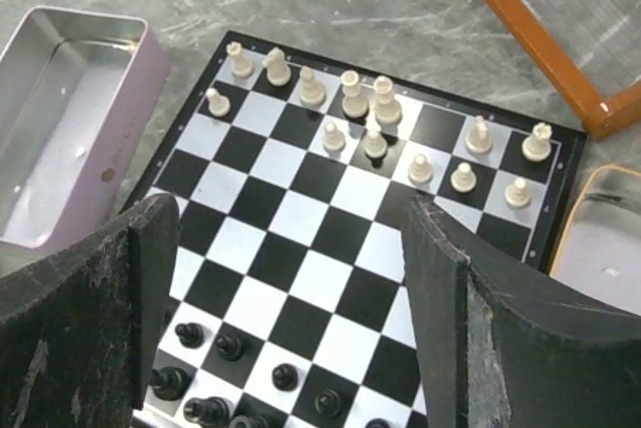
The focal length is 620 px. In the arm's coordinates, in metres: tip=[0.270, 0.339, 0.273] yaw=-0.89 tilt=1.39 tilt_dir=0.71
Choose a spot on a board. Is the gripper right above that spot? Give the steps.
Board: pixel (286, 280)
Spot straight below the gripper: (373, 375)
Offset right in the image ~ -0.052 m
Offset up in the image ~ 0.058 m
Image right, in the arm's axes = (cos(yaw), sin(yaw)) = (cos(-0.89), sin(-0.89)) = (0.629, -0.777)
Image up, in the arm's axes = (-sin(yaw), cos(yaw)) = (0.777, 0.629)
Move = offset right * image right + offset up * image up = -0.052 * (0.629, -0.777) + 0.058 * (0.777, 0.629) = (0.012, 0.077) m
Goal = tip + move = (0.270, 0.339) + (0.012, 0.077) = (0.282, 0.416) m
Length of the move = sqrt(0.012**2 + 0.077**2) = 0.078 m
Lined up (within 0.02 m)? 0.078 >= 0.02, so no
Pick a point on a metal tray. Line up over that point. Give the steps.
Metal tray: pixel (31, 169)
Spot straight below the gripper: (373, 375)
Offset right in the image ~ -0.264 m
Offset up in the image ~ 0.161 m
Image right, in the arm's axes = (cos(yaw), sin(yaw)) = (cos(-0.89), sin(-0.89)) = (0.629, -0.777)
Image up, in the arm's axes = (-sin(yaw), cos(yaw)) = (0.777, 0.629)
Move = offset right * image right + offset up * image up = -0.264 * (0.629, -0.777) + 0.161 * (0.777, 0.629) = (-0.041, 0.306) m
Goal = tip + move = (0.270, 0.339) + (-0.041, 0.306) = (0.229, 0.645) m
Length of the move = sqrt((-0.041)**2 + 0.306**2) = 0.309 m
Lined up before moving (within 0.02 m)? 0.309 >= 0.02, so no
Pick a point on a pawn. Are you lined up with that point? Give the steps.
Pawn: pixel (219, 103)
Spot straight below the gripper: (373, 375)
Offset right in the image ~ -0.104 m
Offset up in the image ~ 0.192 m
Image right, in the arm's axes = (cos(yaw), sin(yaw)) = (cos(-0.89), sin(-0.89)) = (0.629, -0.777)
Image up, in the arm's axes = (-sin(yaw), cos(yaw)) = (0.777, 0.629)
Move = offset right * image right + offset up * image up = -0.104 * (0.629, -0.777) + 0.192 * (0.777, 0.629) = (0.084, 0.202) m
Goal = tip + move = (0.270, 0.339) + (0.084, 0.202) = (0.354, 0.541) m
Length of the move = sqrt(0.084**2 + 0.202**2) = 0.219 m
Lined up (within 0.02 m)? 0.219 >= 0.02, so no
